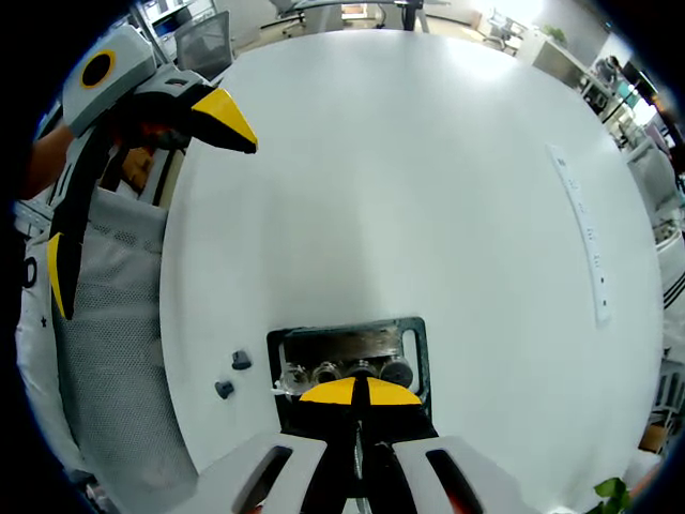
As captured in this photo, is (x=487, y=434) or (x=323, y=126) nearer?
(x=487, y=434)

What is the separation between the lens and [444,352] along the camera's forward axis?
18.1 cm

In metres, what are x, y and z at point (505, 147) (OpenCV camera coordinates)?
(0.208, -0.172, 0.224)

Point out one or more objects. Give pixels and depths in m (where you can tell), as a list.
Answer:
- dark green vise (348,341): 0.144 m
- long white strip (583,229)

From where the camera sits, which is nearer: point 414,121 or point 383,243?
point 383,243

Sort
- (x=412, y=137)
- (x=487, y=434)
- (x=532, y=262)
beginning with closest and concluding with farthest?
(x=487, y=434) < (x=532, y=262) < (x=412, y=137)

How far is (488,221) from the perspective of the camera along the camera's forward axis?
0.203 meters

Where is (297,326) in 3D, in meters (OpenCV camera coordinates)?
(-0.049, 0.046, 0.189)

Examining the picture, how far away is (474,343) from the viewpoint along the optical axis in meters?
0.181

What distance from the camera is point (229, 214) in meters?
0.214

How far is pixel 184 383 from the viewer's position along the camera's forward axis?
18.0 cm

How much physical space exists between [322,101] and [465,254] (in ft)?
0.880

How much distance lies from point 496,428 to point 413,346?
0.142 metres

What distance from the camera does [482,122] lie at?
233mm

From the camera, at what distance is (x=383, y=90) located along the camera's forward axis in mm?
247

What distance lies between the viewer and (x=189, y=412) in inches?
6.80

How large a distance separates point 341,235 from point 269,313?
97 mm

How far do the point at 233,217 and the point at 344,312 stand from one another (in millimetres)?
152
